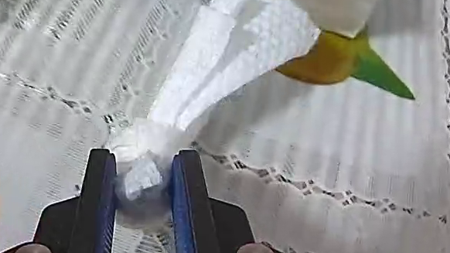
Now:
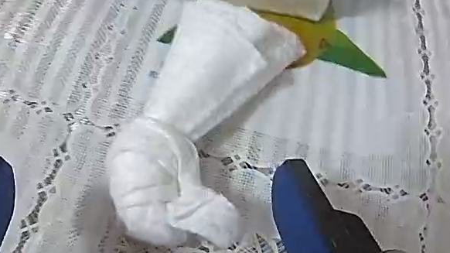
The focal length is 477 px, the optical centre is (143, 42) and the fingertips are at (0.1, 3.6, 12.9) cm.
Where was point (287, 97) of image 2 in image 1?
[321, 113]
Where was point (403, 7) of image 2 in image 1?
[433, 30]
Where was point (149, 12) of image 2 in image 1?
[191, 17]
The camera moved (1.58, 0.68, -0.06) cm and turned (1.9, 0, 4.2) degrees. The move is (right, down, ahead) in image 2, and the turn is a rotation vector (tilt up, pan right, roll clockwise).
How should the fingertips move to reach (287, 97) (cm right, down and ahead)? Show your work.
Match in image 1: (321, 113)
Lens distortion: too large to triangulate
Depth by eye ≈ 16.3 cm
Right of the camera ≈ 5.1 cm
Down from the camera ≈ 2.0 cm
Offset = (right, down, depth) - fingertips = (5.1, 2.0, 16.3) - (0.1, 3.6, 12.9) = (5.0, -1.6, 3.4) cm
Would the fingertips close on that exact spot? no
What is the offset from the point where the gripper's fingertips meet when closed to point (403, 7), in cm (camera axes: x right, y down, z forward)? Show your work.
Match in image 1: (433, 30)
Lens distortion: too large to triangulate
Depth by eye ≈ 18.8 cm
Right of the camera ≈ 11.5 cm
Down from the camera ≈ -1.6 cm
Offset = (right, down, depth) - fingertips = (11.5, -1.6, 18.8) - (0.1, 3.6, 12.9) = (11.4, -5.2, 5.9) cm
Would the fingertips close on that exact spot? no
